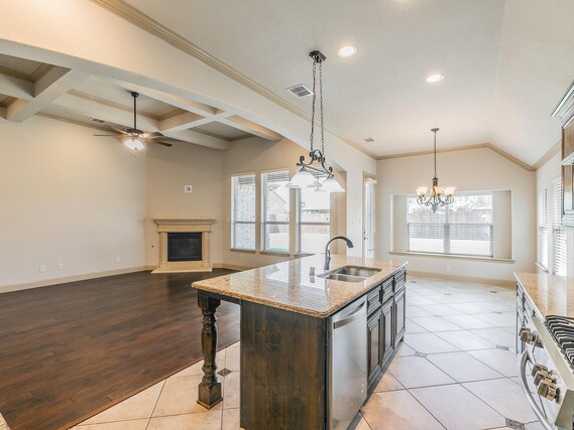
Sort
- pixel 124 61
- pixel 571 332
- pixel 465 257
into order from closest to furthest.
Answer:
pixel 571 332 → pixel 124 61 → pixel 465 257

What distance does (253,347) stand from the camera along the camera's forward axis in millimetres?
1876

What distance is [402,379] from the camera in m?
2.65

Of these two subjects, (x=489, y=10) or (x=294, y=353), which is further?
(x=489, y=10)

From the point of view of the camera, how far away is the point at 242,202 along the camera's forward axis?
7672 mm

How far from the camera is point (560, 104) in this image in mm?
2009

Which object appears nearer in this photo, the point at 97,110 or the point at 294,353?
the point at 294,353

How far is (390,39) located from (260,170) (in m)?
4.88

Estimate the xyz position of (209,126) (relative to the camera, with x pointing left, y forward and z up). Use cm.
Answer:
(180, 652, 204)

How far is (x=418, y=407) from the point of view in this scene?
228cm

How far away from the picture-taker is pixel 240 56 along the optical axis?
9.20 ft

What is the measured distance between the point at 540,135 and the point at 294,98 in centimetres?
335

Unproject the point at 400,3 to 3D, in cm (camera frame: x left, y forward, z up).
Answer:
(-83, 215, 155)

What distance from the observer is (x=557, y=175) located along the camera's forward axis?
4218 millimetres

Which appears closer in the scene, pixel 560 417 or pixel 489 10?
pixel 560 417

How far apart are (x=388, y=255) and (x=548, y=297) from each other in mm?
5141

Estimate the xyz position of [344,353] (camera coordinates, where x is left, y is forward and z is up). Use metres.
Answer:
(-0.36, 1.83, -0.88)

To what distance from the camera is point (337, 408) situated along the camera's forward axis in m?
1.76

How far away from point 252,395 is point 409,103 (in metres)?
3.87

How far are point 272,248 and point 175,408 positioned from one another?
16.8 ft

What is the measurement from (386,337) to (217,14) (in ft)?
10.3

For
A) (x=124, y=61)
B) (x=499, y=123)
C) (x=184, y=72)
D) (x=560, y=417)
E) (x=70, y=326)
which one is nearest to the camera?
(x=560, y=417)

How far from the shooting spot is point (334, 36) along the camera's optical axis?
2.52 meters
